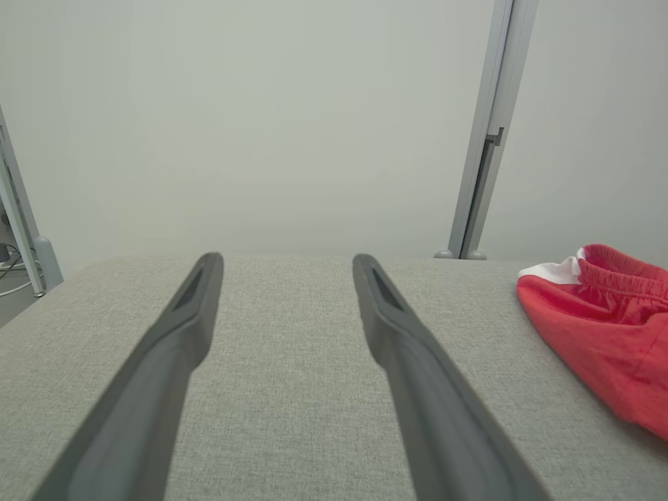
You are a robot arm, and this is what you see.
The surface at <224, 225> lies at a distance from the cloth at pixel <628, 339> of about 684 millimeters.
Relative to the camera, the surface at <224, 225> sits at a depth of 749 millimeters.
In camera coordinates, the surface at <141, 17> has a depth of 566 millimeters.
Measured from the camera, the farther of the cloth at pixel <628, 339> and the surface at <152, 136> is the surface at <152, 136>.
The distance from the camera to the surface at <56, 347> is 288 millimeters.
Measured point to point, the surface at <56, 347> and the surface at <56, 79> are 615 millimeters apart.
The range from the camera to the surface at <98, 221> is 746 millimeters.
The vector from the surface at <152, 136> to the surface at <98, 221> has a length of 264 millimeters.
